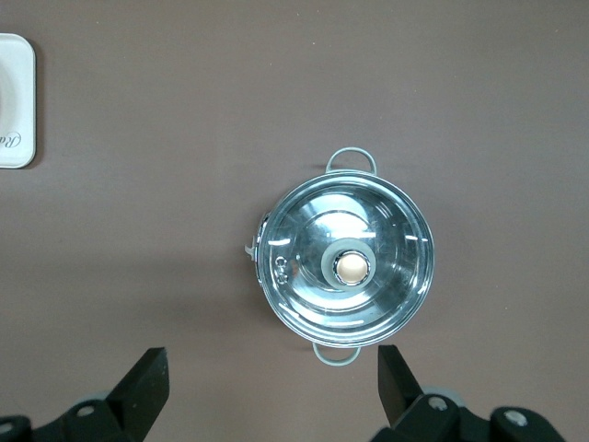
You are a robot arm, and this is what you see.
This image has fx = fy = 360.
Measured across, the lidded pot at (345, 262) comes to 23.5 centimetres.
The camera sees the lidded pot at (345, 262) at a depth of 42.9 centimetres.
